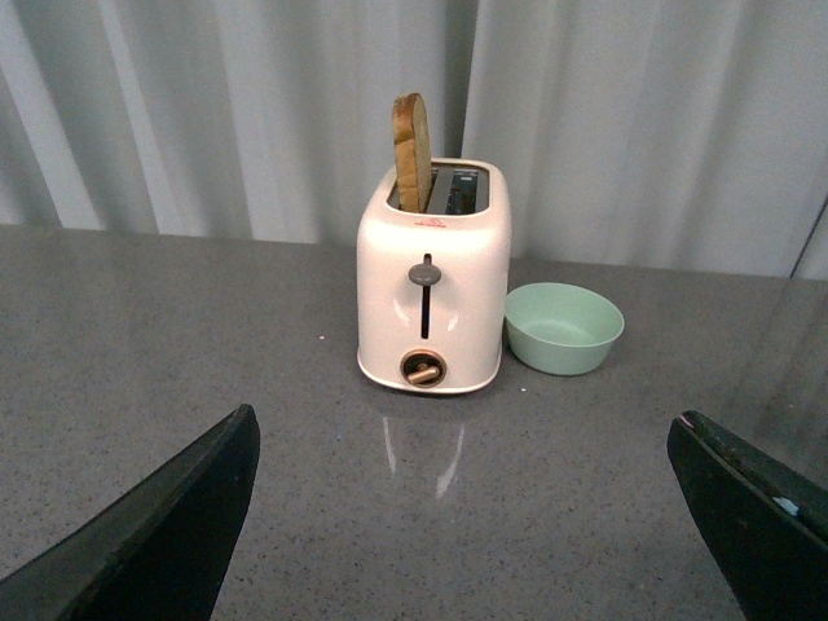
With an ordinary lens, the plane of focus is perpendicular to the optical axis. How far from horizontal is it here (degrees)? 60°
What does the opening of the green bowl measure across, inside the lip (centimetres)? 12.1 cm
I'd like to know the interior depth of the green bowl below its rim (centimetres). 4.2 cm
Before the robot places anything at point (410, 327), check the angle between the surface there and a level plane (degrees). 88°
